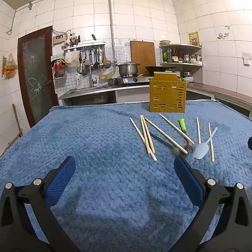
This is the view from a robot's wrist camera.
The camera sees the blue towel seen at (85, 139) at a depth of 30.8 cm.
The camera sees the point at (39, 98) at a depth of 145.7 cm.
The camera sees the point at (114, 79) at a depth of 154.5 cm.
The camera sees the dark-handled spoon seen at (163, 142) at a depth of 27.3 cm.
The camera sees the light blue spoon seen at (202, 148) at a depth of 22.8 cm.
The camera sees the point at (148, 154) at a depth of 24.2 cm.
